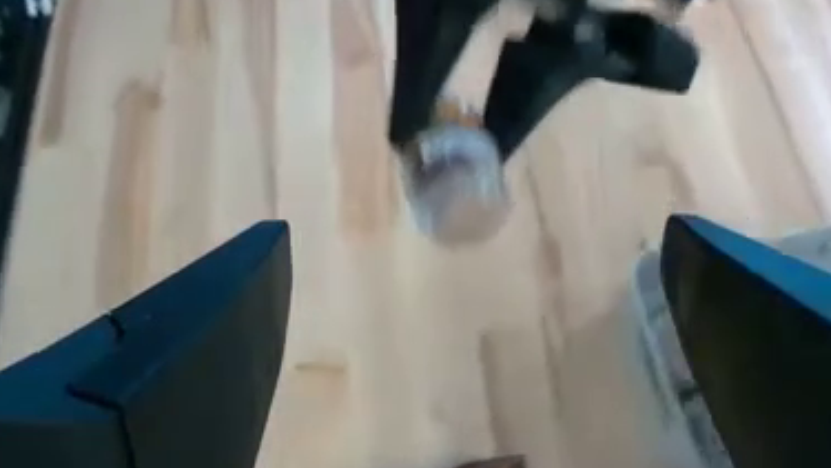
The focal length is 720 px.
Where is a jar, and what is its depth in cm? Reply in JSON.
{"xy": [455, 176], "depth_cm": 29.8}
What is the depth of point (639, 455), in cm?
44.4
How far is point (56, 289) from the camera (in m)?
0.486
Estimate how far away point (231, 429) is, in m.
0.081
